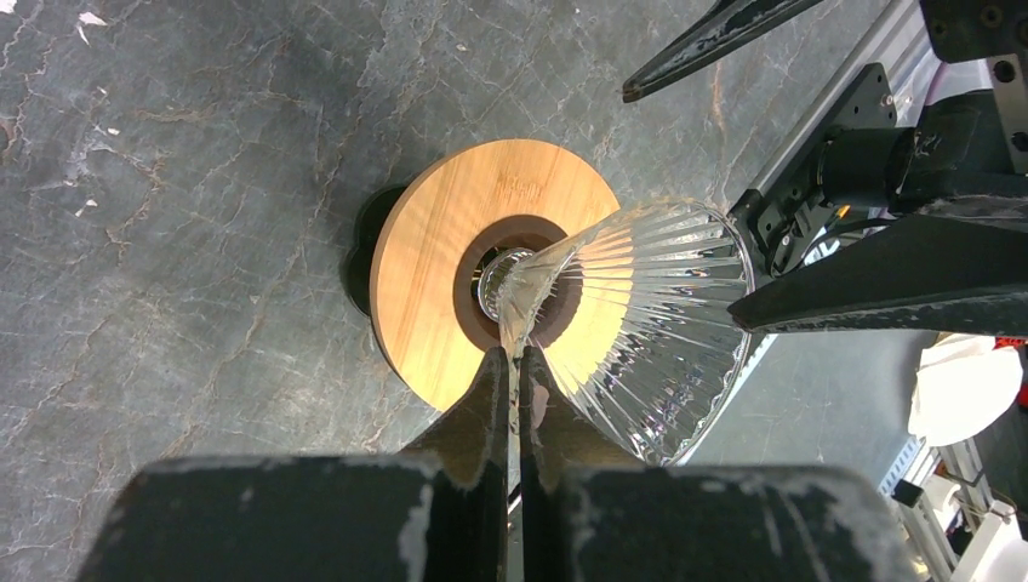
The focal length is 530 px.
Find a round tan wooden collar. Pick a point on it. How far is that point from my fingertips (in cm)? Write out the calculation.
Where the fingertips would meet: at (515, 358), depth ≈ 14.9 cm
Round tan wooden collar: at (512, 194), depth ≈ 20.8 cm
Forward = object depth − fingertip depth = 20.8 − 14.9 = 5.9 cm
Right of the fingertips ≈ -0.2 cm
Down from the fingertips ≈ -5.7 cm
Total distance = √(forward² + right² + down²) = √(5.9² + (-0.2)² + (-5.7)²) = 8.2 cm
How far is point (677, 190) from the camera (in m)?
0.380
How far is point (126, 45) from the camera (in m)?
0.213
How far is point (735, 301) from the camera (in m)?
0.176
